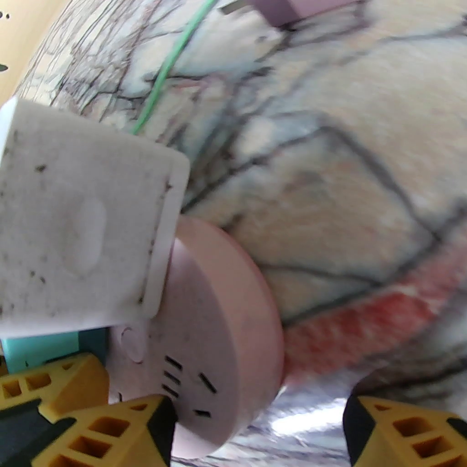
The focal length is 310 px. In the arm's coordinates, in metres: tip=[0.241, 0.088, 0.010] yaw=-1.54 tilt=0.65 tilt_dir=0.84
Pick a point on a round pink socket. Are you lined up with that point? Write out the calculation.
Round pink socket: at (219, 329)
Spot straight below the gripper: (270, 388)
Gap right in the picture: about -0.010 m
Gap up in the picture: about 0.024 m
Picture right, in the arm's axes = (cos(yaw), sin(yaw)) = (cos(-1.54), sin(-1.54)) = (0.031, -1.000)
Picture up, in the arm's axes = (-sin(yaw), cos(yaw)) = (1.000, 0.031)
Move = gap right * picture right + gap up * picture up = -0.010 * (0.031, -1.000) + 0.024 * (1.000, 0.031) = (0.024, 0.011) m
Goal = tip + move = (0.241, 0.088) + (0.024, 0.011) = (0.265, 0.099) m
Distance to move = sqrt(0.024^2 + 0.011^2) = 0.026 m
Lined up (within 0.02 m)? 0.026 >= 0.02, so no
